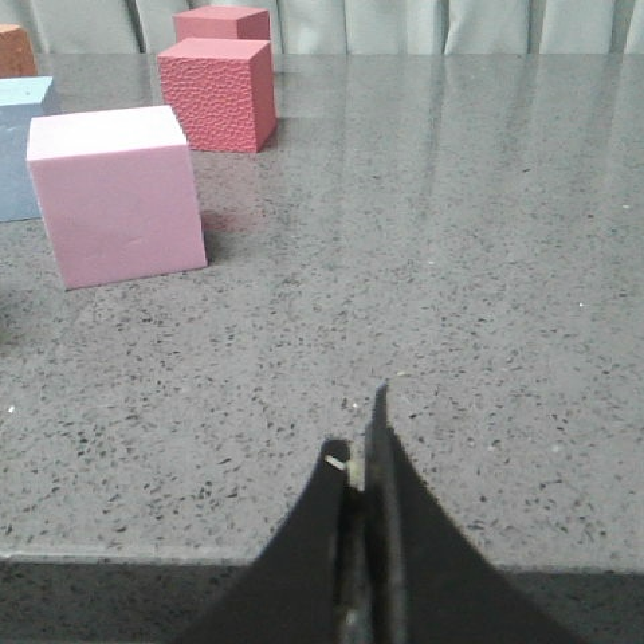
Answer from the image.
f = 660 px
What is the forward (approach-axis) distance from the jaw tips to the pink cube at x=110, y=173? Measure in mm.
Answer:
174 millimeters
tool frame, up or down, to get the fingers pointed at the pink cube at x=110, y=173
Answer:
up
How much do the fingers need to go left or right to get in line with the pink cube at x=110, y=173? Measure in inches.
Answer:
left: 4.0 inches
